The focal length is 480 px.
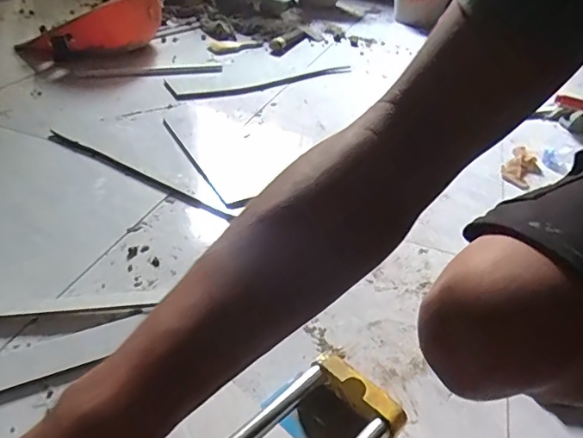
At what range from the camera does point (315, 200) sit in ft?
0.87

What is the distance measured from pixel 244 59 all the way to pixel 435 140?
1368mm

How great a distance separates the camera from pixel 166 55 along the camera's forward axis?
4.875ft

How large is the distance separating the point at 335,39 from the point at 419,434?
5.267 feet

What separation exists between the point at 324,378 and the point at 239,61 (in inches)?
48.18

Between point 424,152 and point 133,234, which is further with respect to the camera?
point 133,234

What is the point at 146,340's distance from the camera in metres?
0.22

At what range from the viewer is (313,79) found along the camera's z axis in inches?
57.69

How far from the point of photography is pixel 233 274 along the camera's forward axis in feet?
0.78

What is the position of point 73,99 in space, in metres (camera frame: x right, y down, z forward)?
(-0.533, -0.292, 1.184)

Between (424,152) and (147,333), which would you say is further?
(424,152)

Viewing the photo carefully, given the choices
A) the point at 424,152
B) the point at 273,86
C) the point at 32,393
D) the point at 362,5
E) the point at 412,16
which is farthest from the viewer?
the point at 362,5

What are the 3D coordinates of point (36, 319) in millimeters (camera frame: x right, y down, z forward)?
(-332, 131, 629)

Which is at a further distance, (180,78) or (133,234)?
(180,78)

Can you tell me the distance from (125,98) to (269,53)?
0.60 metres

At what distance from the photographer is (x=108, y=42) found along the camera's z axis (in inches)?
56.75

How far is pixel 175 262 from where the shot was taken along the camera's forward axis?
0.76 metres

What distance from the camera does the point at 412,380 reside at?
2.046 ft

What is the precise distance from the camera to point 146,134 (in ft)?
3.45

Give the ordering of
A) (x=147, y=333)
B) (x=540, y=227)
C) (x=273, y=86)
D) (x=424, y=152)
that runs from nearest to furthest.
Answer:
(x=147, y=333)
(x=424, y=152)
(x=540, y=227)
(x=273, y=86)

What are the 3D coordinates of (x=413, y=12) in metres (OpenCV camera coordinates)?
(0.535, -0.902, 2.114)

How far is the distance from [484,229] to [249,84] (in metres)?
1.12

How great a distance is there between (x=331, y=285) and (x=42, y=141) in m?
0.95
